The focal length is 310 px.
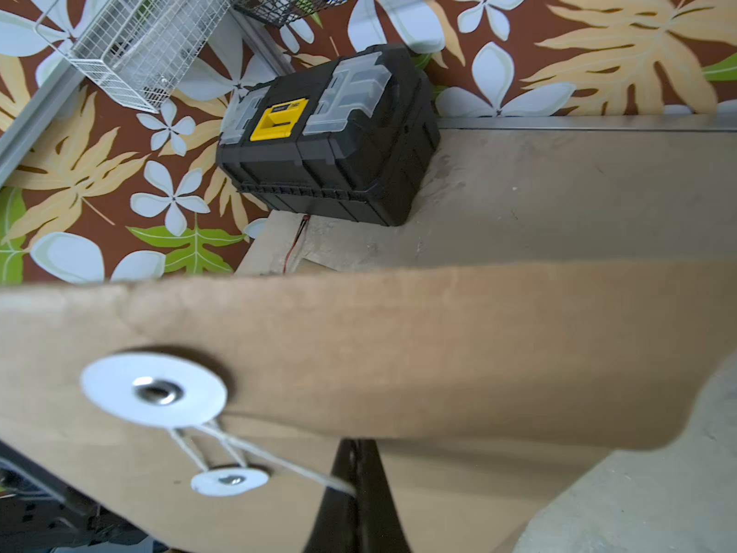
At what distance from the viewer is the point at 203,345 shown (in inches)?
2.42

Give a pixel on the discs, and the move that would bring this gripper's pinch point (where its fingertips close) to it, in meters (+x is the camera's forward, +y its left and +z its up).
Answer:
(152, 390), offset (-0.031, 0.042, 0.028)

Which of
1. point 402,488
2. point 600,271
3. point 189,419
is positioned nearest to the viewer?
point 600,271

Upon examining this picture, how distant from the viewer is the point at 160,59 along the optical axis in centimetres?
43.2

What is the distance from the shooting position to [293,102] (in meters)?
0.510

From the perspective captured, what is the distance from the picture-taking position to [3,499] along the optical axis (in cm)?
34.7

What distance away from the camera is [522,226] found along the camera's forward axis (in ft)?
1.391

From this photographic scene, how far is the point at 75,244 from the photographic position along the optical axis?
21.12 inches

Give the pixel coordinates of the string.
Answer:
(296, 466)

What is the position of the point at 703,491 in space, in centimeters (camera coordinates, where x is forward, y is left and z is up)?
(26.1, -26.6, -15.9)

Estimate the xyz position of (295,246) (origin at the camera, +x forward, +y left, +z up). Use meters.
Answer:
(0.649, 0.157, 0.059)

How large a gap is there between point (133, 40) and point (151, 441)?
0.669 metres

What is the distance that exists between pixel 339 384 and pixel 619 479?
344mm

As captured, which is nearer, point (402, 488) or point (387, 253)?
point (402, 488)

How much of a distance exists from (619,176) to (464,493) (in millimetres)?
433

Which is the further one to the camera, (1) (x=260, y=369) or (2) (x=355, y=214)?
(2) (x=355, y=214)

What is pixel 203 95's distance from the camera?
625mm

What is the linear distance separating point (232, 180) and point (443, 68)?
1.470 ft

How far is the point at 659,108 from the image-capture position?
411mm
